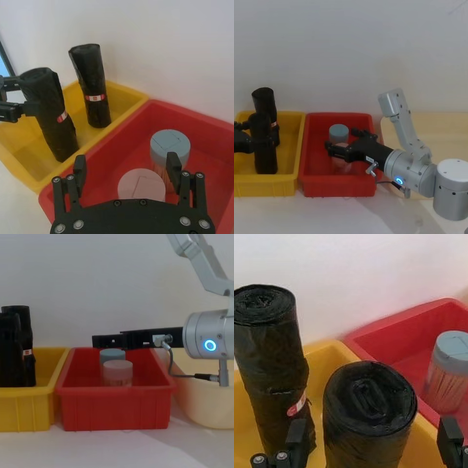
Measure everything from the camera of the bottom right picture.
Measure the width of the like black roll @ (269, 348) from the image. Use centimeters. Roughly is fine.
Looks like 5 cm.

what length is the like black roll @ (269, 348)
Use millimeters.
That's around 123 mm.

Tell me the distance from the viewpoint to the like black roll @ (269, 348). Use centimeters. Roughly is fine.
The depth is 19 cm.

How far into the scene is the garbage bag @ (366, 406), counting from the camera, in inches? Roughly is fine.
I'd estimate 6 in.

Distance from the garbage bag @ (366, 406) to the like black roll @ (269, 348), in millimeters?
approx 84 mm

